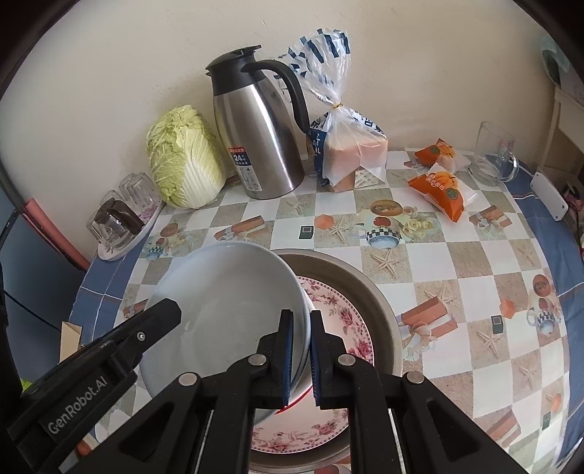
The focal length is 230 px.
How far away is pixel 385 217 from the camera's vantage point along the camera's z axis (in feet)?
1.061

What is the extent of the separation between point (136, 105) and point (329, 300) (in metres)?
0.611

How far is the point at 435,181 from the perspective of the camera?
293mm

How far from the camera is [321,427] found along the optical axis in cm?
15.6

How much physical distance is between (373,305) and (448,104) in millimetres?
466

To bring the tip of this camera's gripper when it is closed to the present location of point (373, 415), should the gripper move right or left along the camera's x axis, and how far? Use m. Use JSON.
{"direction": "right", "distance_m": 0.021}

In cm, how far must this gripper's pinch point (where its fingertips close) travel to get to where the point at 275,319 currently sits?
1.6

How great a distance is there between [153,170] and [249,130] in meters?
0.200

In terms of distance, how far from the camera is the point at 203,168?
0.362m

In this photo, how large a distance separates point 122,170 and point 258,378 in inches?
29.99

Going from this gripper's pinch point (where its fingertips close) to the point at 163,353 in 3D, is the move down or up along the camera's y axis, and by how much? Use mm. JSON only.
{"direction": "down", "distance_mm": 32}

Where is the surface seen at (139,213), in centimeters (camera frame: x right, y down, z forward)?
(-42.9, -11.8, 49.6)

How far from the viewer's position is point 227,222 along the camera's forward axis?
0.397m

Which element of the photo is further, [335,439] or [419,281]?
[419,281]

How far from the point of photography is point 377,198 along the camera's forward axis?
35.0cm

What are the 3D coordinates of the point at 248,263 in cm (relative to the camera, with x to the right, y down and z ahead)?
(-3.1, 0.4, 14.4)

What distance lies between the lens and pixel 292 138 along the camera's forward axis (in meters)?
0.356

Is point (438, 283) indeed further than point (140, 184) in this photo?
No

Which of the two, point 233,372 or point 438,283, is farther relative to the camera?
point 438,283

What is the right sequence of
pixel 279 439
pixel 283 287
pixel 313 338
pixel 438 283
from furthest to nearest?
pixel 438 283 → pixel 279 439 → pixel 283 287 → pixel 313 338

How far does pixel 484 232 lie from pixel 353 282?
25.8cm

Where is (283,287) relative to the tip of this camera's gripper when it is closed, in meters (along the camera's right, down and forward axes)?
(-0.009, -0.018, 0.002)

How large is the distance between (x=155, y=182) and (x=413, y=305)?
47.4cm

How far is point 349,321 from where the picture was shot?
20.6 centimetres

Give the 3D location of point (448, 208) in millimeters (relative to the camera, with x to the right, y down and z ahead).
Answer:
(233, -75, 281)

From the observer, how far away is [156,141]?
296mm

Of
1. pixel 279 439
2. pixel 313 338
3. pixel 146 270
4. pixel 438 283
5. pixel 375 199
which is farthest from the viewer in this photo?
pixel 146 270
